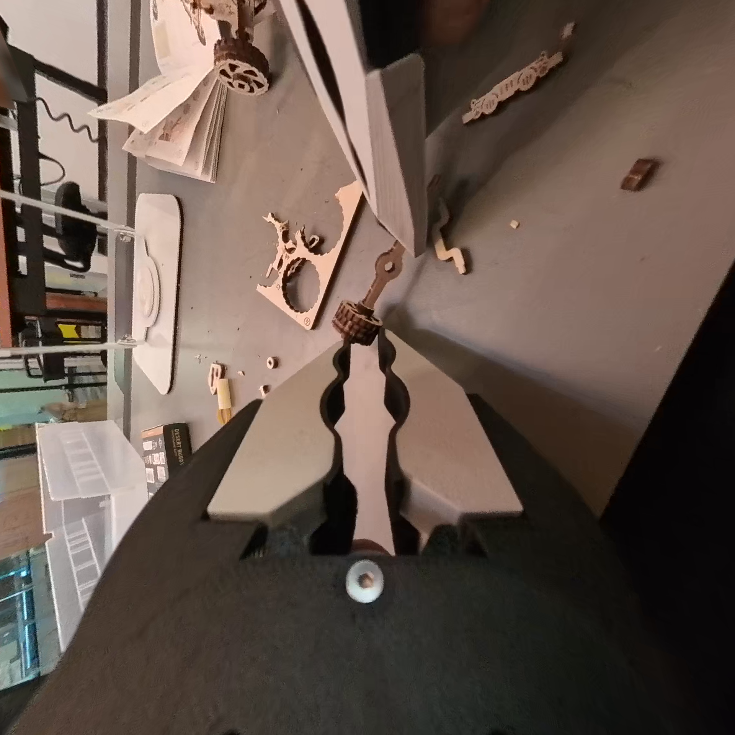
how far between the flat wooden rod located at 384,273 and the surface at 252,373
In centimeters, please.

15.2 cm.

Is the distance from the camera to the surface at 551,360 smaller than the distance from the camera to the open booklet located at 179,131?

Yes.

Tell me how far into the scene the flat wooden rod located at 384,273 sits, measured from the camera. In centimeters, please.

13.3 cm.

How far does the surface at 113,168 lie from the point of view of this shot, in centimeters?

49.3 cm.

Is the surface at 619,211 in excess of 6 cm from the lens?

Yes.

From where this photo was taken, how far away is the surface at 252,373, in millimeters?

241 mm.

